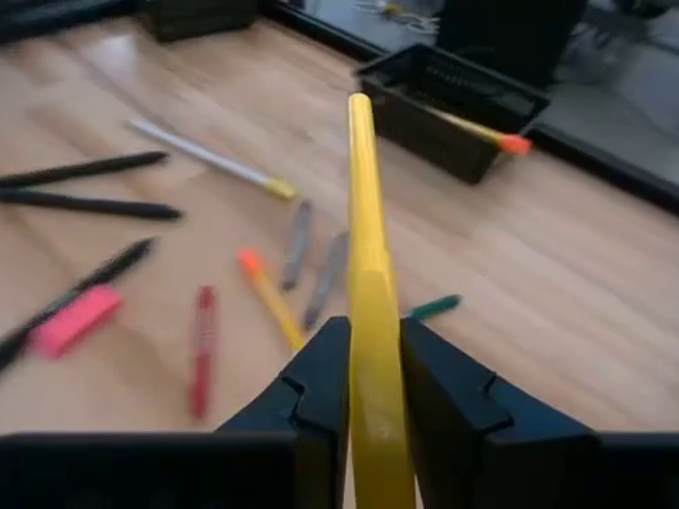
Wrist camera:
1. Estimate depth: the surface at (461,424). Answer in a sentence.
The camera is 66 millimetres from the surface at (461,424).
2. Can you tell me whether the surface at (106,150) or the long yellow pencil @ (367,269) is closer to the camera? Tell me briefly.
The long yellow pencil @ (367,269), by the look of it.
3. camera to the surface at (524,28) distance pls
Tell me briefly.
2041 millimetres, roughly.
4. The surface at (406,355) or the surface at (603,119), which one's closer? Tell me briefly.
Closer: the surface at (406,355)
